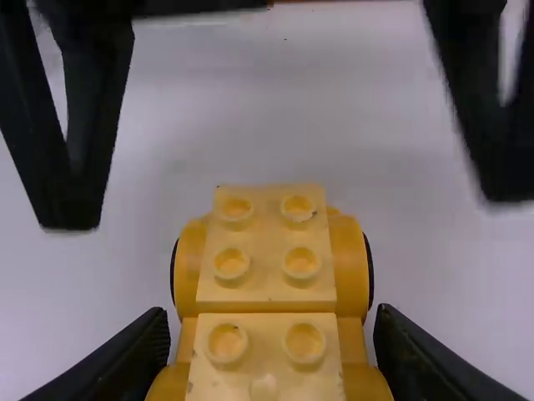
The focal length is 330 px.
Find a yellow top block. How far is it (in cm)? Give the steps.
Pixel: (251, 357)
Edge pixels: (193, 357), (340, 357)
Span in the image = 340 - 193 = 147 px
Real span: about 3.1 cm
Distance from the camera = focal length * real span / span in the image = 330 * 3.1 / 147 = 7.0 cm
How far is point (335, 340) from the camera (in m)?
0.070
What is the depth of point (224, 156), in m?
0.169
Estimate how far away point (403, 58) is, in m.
0.225
